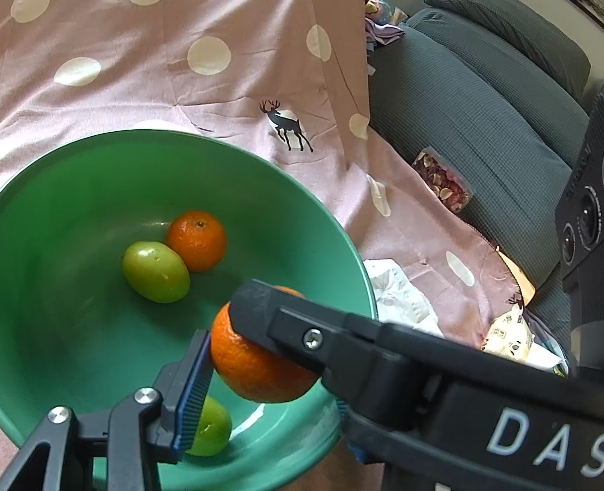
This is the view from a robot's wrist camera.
Q: Looking at this photo, is the spot at (117, 377) or the spot at (447, 258) farther from where the picture was taken? Answer in a sentence.
A: The spot at (447, 258) is deeper.
Q: I want to know how far the spot at (245, 84) is from the spot at (117, 377). Tell me briefly.
A: Around 42 centimeters.
Q: Relative to the camera, is the spot at (64, 182) nearer than the spot at (231, 217)? Reply YES or NO.
A: YES.
Q: More than 30 centimeters between the camera and the spot at (160, 336)? Reply YES or NO.
A: NO.
Q: Which is at a greater distance from the camera, the spot at (121, 280) or the spot at (245, 84)? Answer in a sentence.
A: My answer is the spot at (245, 84).
Q: What is the Euclidean distance between the spot at (64, 182) and the spot at (231, 217)? Tell me briefly.
A: Looks like 12 centimeters.
